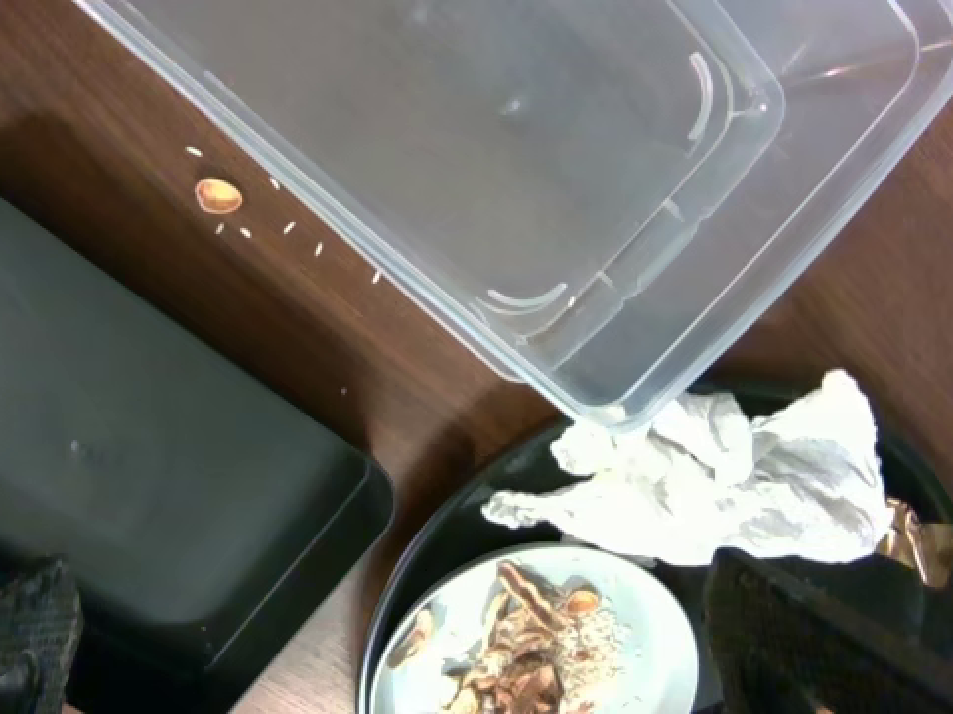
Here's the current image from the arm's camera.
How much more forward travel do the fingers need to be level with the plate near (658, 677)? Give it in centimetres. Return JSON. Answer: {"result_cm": 17.9}
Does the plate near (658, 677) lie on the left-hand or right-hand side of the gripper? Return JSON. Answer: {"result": "right"}
